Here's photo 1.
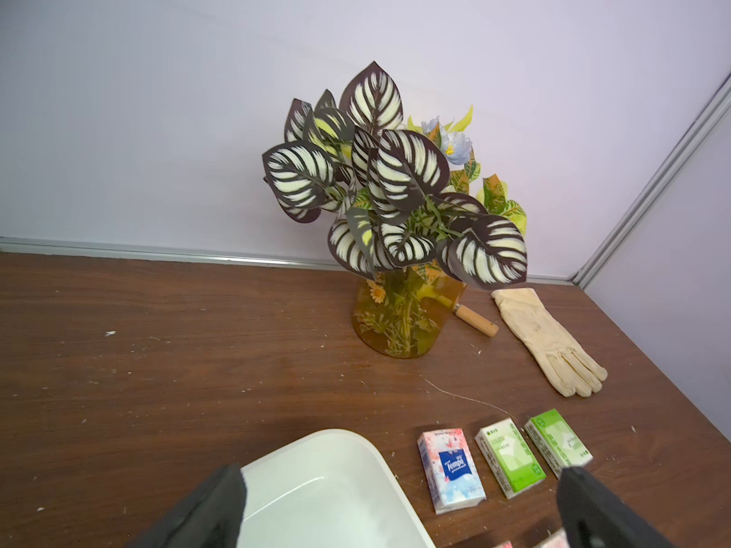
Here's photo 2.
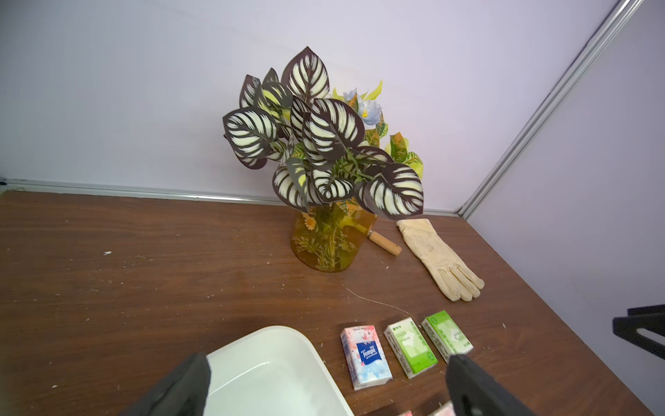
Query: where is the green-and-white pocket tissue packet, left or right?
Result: Right
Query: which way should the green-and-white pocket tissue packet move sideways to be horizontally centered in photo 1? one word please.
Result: Left
